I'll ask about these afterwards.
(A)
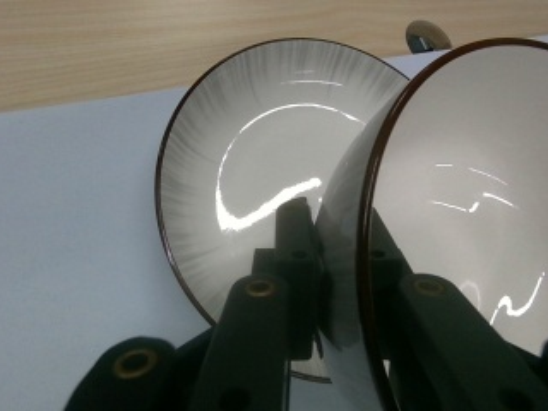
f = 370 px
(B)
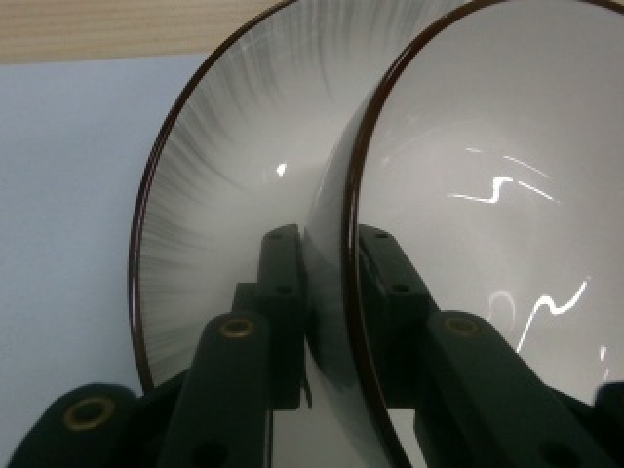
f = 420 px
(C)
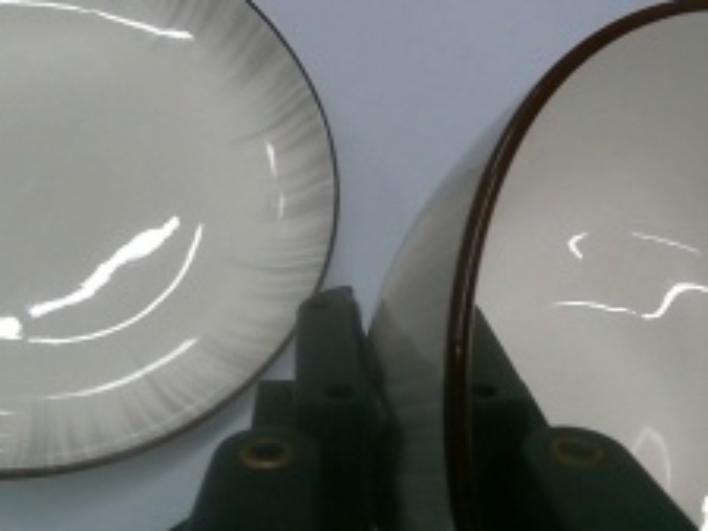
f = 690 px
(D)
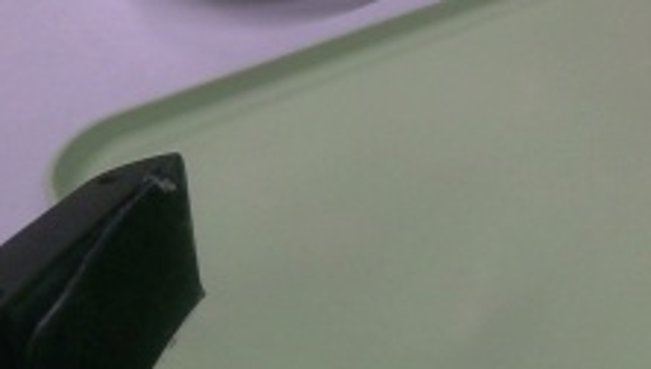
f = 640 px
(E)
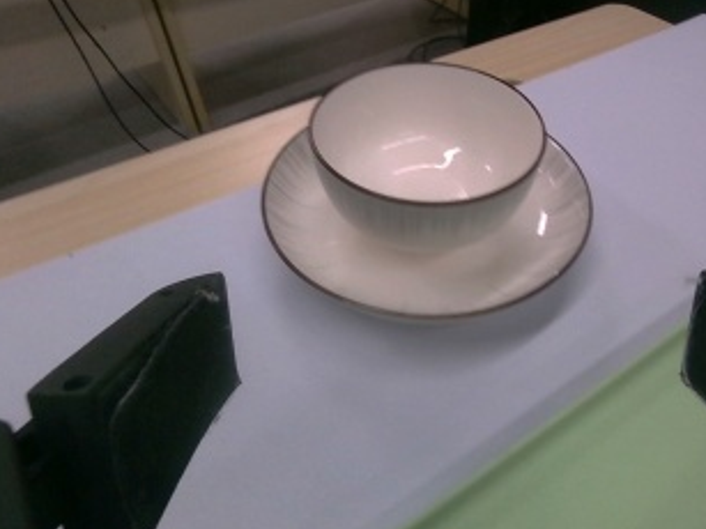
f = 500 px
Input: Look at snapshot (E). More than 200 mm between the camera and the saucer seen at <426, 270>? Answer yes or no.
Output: Yes
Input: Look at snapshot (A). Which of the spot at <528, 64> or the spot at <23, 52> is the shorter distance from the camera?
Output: Should be the spot at <528, 64>.
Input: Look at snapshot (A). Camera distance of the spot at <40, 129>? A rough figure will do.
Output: Estimated at 187 mm.
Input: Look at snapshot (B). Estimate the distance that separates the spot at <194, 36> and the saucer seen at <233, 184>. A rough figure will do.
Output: roughly 84 mm
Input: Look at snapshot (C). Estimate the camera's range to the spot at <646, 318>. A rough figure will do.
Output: The spot at <646, 318> sits about 133 mm away.
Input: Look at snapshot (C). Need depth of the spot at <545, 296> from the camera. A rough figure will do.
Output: It's 128 mm away.
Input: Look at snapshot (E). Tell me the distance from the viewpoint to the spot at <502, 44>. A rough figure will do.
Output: Approximately 482 mm.
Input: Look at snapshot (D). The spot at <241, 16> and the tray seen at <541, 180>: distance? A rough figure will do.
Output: Close to 195 mm.
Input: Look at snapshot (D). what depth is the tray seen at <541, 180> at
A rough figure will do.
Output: It's about 254 mm away.
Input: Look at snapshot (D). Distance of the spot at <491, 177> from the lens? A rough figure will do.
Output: 257 mm or so.
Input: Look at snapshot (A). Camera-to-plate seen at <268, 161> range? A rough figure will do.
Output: Close to 209 mm.
